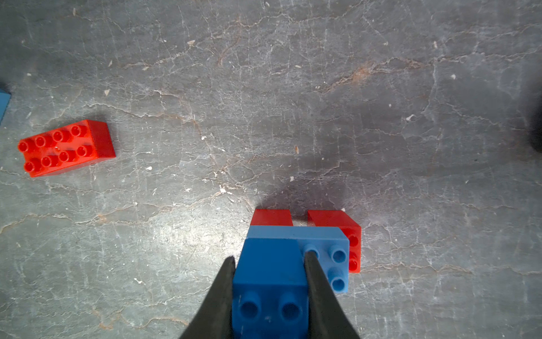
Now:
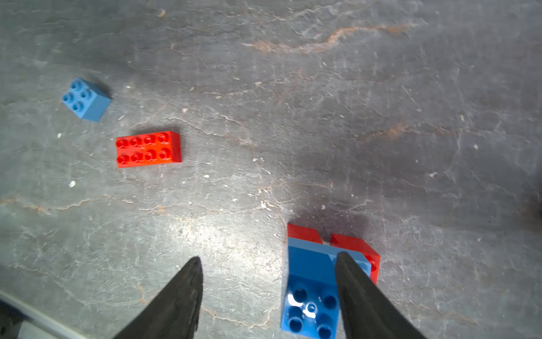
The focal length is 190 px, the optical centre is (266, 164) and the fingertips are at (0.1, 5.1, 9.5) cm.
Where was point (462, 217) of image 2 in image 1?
[446, 161]
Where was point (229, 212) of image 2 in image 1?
[184, 205]
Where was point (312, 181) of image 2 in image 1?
[274, 151]
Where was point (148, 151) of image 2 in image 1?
[62, 150]
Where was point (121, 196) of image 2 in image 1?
[50, 212]
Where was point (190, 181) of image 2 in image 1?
[131, 178]
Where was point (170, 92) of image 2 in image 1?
[84, 72]
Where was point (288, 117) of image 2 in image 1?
[234, 78]
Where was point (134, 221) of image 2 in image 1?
[73, 238]
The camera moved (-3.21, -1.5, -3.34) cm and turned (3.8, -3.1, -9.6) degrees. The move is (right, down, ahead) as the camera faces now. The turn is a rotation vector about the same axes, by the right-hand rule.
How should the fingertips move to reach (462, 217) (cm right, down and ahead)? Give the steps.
In image 1: (446, 161)
Lens distortion: small, but non-square pixels can throw off triangulation
Depth by eye ≈ 19.2 cm
Right of the camera ≈ 19.8 cm
Down from the camera ≈ 5.1 cm
From the fingertips = (right, down, depth) - fingertips = (19.8, 5.1, 19.2) - (0.1, 5.1, 9.5) = (19.7, 0.0, 9.7) cm
Would closing now pinch that exact spot? no
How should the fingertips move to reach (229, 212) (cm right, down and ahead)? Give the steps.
In image 1: (184, 205)
Lens distortion: small
Corrected for the turn = (184, 205) rotated by (-3.8, 3.1, 9.6) degrees = (188, 204)
Parallax in x = 188 - 229 = -41 px
Pixels from centre = 188 - 266 = -78 px
Depth = (focal length × move right - pixels from centre × move ahead) / parallax = (190 × (-3.21) - (-78) × (-3.34)) / (-41) = (-609.9 - 260.52) / (-41) = -870.42 / (-41) = 21.2 cm
Right of the camera ≈ -4.1 cm
Down from the camera ≈ 4.9 cm
From the fingertips = (right, down, depth) - fingertips = (-4.1, 4.9, 21.2) - (0.1, 5.1, 9.5) = (-4.2, -0.2, 11.7) cm
Would closing now pinch that exact spot? no
